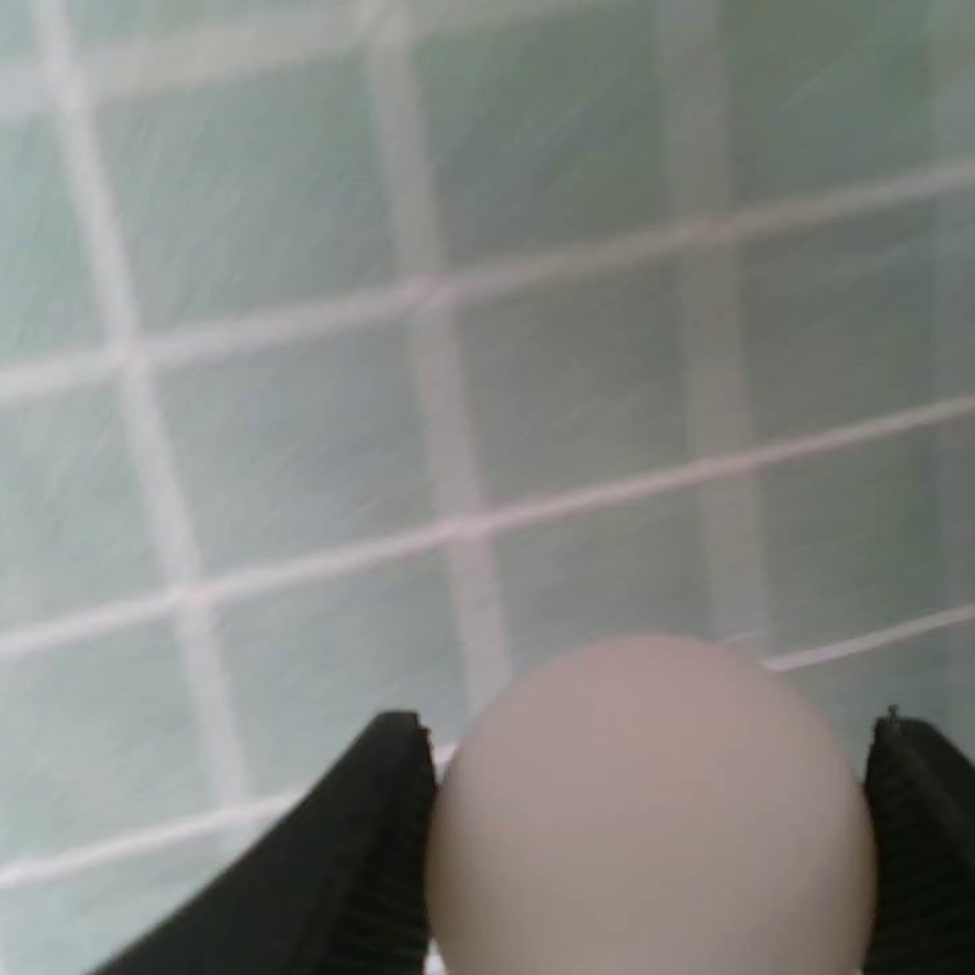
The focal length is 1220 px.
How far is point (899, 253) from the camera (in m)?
0.231
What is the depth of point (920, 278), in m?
0.233
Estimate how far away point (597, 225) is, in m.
0.220
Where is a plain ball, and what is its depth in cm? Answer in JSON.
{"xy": [654, 834], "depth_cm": 10.1}
